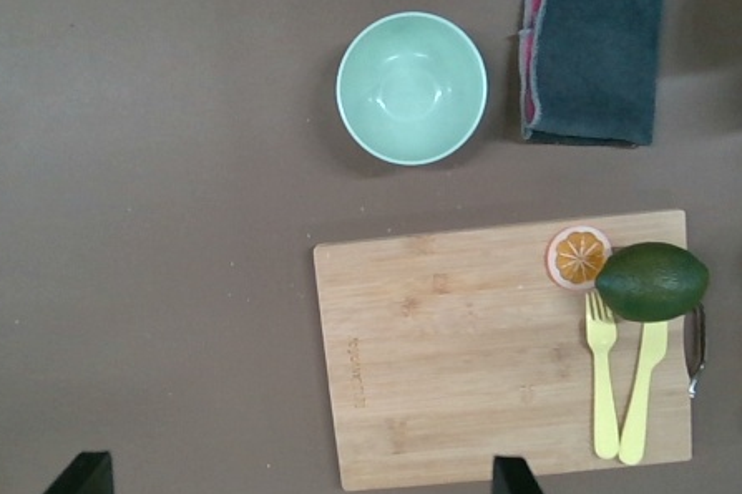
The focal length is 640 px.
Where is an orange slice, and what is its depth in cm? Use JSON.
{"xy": [576, 252], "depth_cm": 56.5}
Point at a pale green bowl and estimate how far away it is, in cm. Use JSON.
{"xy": [410, 82], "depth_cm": 55.0}
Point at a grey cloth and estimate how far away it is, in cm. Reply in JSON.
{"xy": [588, 65], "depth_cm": 53.9}
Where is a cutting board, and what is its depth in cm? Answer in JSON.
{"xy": [458, 355], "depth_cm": 58.7}
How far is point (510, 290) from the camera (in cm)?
57.6
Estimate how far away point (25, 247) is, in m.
0.601
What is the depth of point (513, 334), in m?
0.582
